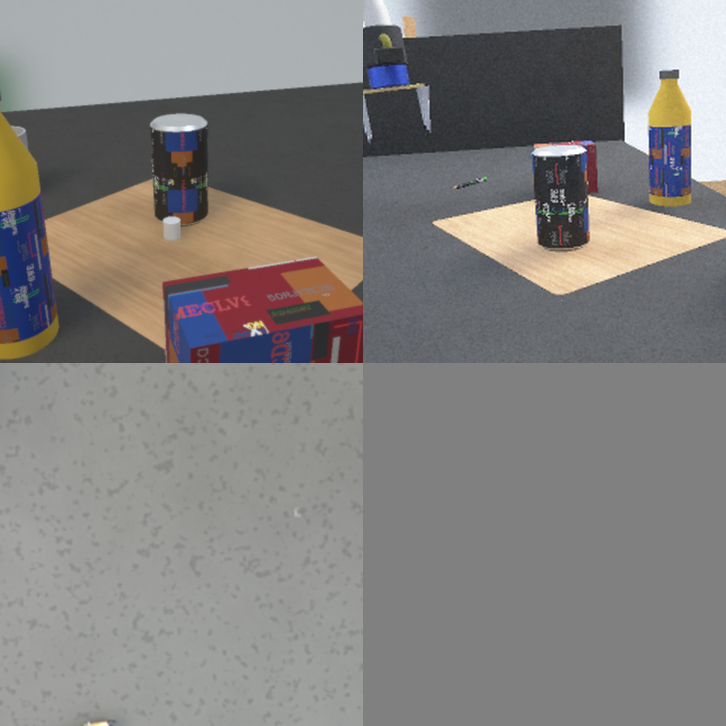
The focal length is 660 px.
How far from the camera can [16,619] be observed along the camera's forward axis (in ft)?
0.958

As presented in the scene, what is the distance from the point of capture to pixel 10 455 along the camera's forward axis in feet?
0.924

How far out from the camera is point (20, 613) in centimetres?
29.1

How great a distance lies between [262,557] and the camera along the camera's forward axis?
257 millimetres

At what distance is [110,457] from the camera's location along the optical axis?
0.883ft

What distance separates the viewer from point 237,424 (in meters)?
0.252
